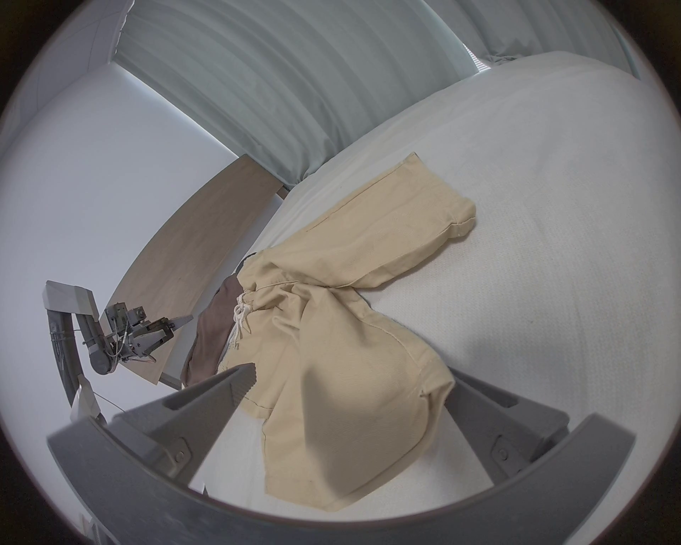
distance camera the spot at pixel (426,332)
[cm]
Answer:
12.0 cm
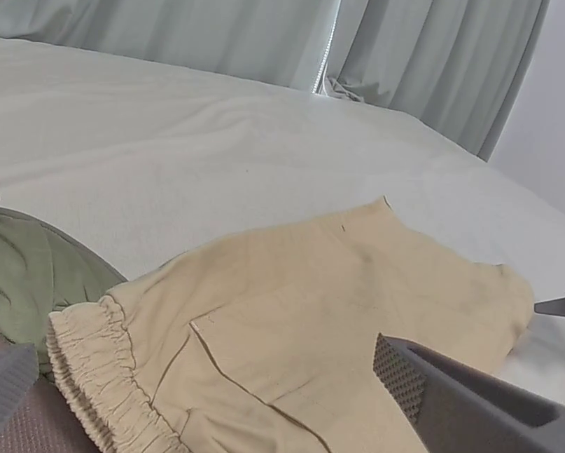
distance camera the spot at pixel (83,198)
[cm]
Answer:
31.4 cm
